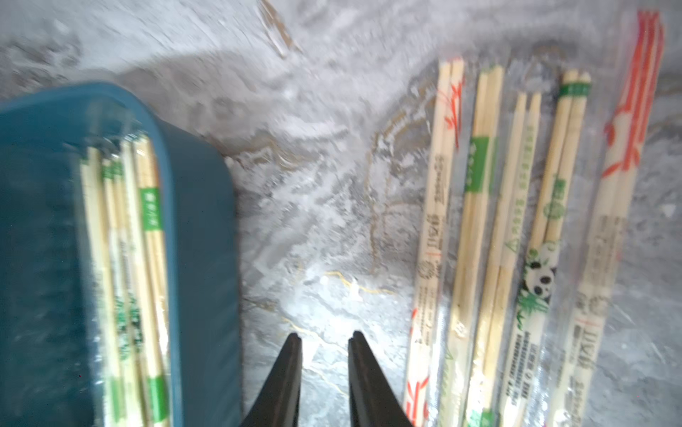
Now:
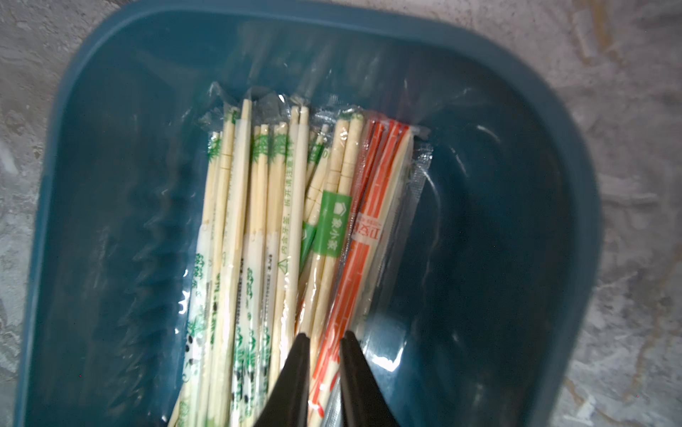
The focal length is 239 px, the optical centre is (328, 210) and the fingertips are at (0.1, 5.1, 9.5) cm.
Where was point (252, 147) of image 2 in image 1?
[102, 175]
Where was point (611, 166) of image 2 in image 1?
[315, 117]
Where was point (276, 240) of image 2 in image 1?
[126, 232]
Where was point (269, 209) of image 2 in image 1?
[117, 213]
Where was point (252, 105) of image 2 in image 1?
[97, 150]
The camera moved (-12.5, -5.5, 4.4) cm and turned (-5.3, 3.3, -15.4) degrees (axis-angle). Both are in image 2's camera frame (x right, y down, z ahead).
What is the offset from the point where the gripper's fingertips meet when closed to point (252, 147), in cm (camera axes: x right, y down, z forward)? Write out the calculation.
Same point in image 1: (102, 175)
Lens distortion: small
Corrected for the turn = (102, 175) rotated by (5.3, -3.3, 15.4) degrees = (89, 83)
Disparity in x = 89 − 252 = -163 px
Pixels from centre = 89 − 328 = -239 px
Depth = (focal length × move right − pixels from centre × move ahead) ÷ disparity = (239 × (-12.5) − (-239) × 4.4) ÷ (-163) = (-2987.5 − (-1051.6)) ÷ (-163) = -1935.9 ÷ (-163) = 11.9 cm
Right of the camera ≈ -3.7 cm
Down from the camera ≈ -2.9 cm
Offset = (right, down, depth) − fingertips = (-3.7, -2.9, 11.9) − (0.1, 5.1, 9.5) = (-3.8, -8.0, 2.4) cm
Would closing now pinch that exact spot? no
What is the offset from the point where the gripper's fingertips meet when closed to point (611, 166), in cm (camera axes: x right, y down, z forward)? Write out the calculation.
Same point in image 1: (315, 117)
Lens distortion: small
Corrected for the turn = (315, 117) rotated by (5.3, -3.3, 15.4) degrees = (330, 89)
Disparity in x = 330 − 611 = -281 px
Pixels from centre = 330 − 328 = 2 px
Depth = (focal length × move right − pixels from centre × move ahead) ÷ disparity = (239 × (-12.5) − 2 × 4.4) ÷ (-281) = (-2987.5 − 8.8) ÷ (-281) = -2996.3 ÷ (-281) = 10.7 cm
Right of the camera ≈ 12.7 cm
Down from the camera ≈ -1.8 cm
Offset = (right, down, depth) − fingertips = (12.7, -1.8, 10.7) − (0.1, 5.1, 9.5) = (12.6, -6.9, 1.2) cm
Would closing now pinch that exact spot? no
